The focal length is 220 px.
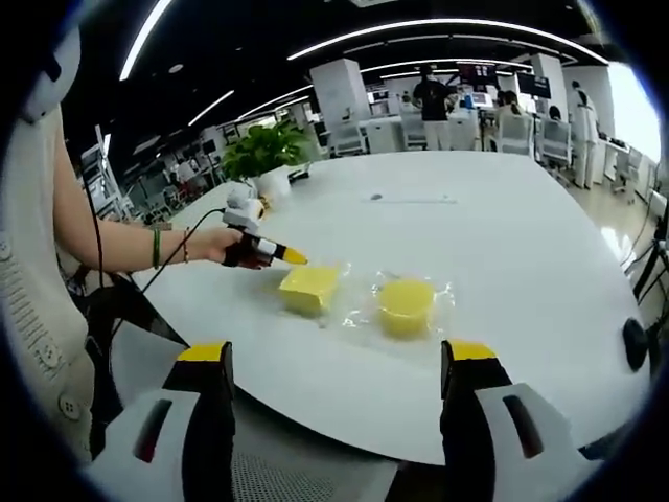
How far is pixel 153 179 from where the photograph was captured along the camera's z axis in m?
4.105

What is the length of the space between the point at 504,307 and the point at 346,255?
0.321 metres

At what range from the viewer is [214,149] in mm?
4865

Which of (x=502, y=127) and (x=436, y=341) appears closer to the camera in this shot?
(x=436, y=341)

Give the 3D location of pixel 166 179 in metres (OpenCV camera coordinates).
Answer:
(-4.514, -1.811, 4.404)

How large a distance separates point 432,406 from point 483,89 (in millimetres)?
3876

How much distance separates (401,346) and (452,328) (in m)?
0.076

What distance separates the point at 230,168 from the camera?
2.661 ft

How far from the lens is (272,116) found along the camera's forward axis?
186.90 inches

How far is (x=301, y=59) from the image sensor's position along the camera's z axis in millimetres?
3702

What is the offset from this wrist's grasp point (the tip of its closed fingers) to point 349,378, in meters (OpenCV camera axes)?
(0.006, 0.113, 0.120)

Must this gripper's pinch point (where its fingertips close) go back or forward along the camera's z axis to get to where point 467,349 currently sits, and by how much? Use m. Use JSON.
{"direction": "back", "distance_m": 0.045}

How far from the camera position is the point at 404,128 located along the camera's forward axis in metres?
2.882

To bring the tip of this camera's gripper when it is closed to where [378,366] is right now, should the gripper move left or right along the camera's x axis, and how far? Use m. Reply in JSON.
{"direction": "right", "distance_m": 0.044}

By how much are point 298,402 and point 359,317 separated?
0.157 meters

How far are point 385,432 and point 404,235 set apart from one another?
383 millimetres

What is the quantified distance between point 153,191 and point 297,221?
6015 millimetres

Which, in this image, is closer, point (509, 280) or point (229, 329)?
point (509, 280)

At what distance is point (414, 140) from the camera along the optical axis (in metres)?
2.889

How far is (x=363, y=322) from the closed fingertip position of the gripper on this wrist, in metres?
0.199

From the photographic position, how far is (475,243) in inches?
15.10

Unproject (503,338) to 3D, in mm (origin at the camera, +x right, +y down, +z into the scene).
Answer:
(227, 124, 216)

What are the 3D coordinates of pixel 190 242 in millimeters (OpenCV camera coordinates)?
(-266, -9, 342)

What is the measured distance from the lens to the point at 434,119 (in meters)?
2.304

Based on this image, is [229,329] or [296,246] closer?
[229,329]

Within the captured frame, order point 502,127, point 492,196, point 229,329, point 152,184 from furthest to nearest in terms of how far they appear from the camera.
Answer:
point 152,184 > point 502,127 > point 492,196 > point 229,329

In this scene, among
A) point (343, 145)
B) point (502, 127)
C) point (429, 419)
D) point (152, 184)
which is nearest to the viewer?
point (429, 419)
